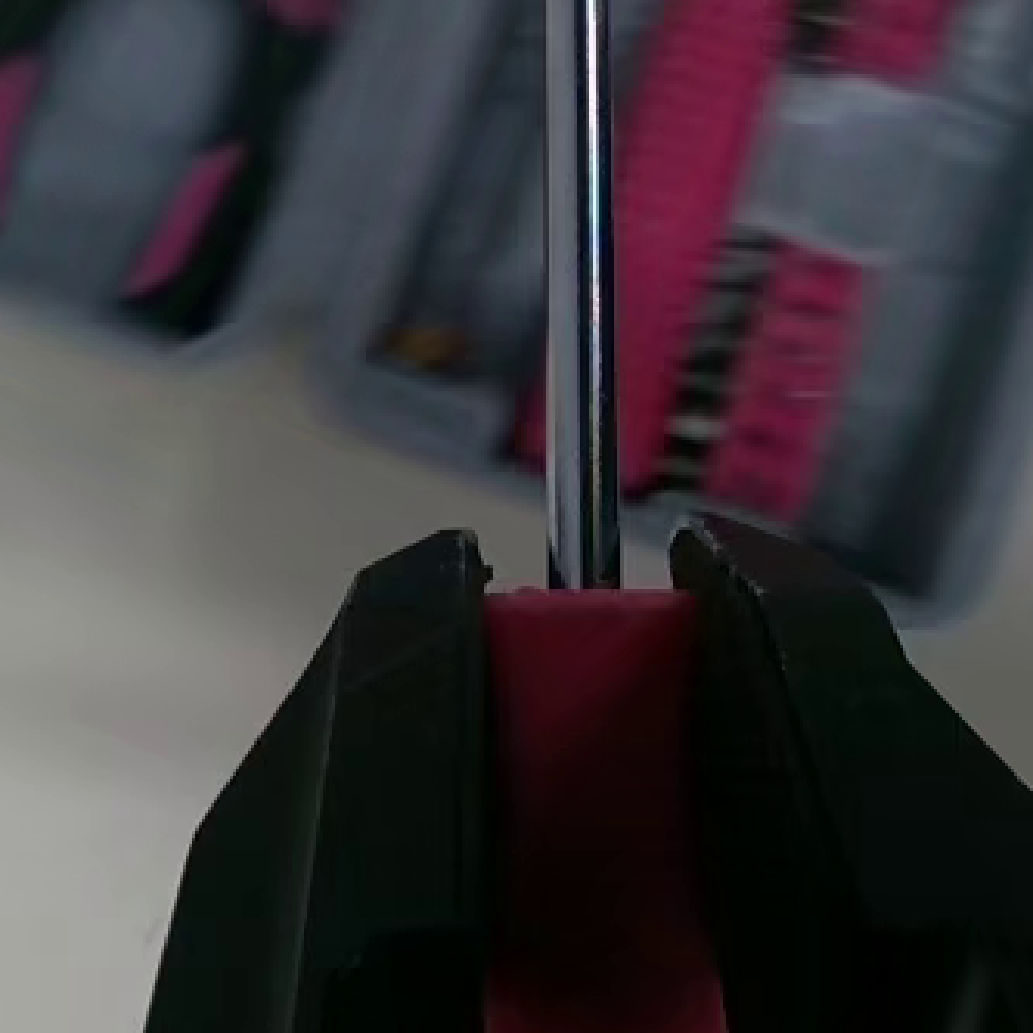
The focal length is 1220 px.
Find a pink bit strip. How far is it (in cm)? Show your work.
Location: (200, 193)
Endpoints: (144, 292), (227, 146)
Size in the image = √((227 - 144)² + (292 - 146)²) = 168 px
Real size ≈ 2.8 cm
Distance from the camera = focal length × real size / size in the image = 1220 × 2.8 / 168 = 20.3 cm
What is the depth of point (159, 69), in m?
0.207
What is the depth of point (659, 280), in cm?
20.7
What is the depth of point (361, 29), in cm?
20.4
